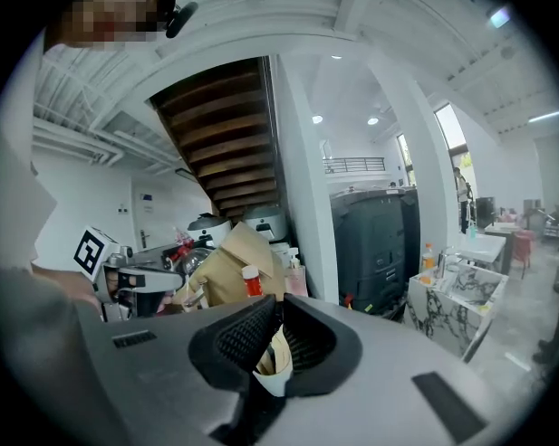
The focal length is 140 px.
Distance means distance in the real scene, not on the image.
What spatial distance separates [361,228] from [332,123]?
18.624 ft

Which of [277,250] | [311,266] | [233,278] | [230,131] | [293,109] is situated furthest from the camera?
[230,131]

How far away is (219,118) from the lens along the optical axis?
1.290 m

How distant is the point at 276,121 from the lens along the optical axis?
1.684m

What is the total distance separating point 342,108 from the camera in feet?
13.233

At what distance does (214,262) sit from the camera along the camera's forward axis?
0.548m

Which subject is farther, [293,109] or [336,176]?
[336,176]

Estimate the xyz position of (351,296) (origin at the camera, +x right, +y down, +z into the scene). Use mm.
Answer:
(540, 549, 873)

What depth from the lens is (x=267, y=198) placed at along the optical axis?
2.406 meters

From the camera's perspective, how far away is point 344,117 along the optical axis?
4.326m

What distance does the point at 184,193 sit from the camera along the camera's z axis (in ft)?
9.220

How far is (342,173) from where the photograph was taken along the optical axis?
5143 mm

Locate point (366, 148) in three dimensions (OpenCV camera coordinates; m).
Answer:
(3.676, -3.170, 4.790)

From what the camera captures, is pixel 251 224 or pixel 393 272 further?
pixel 251 224

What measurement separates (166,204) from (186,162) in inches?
56.21

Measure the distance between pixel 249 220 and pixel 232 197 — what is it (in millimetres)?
1024

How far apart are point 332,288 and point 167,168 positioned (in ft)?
10.484
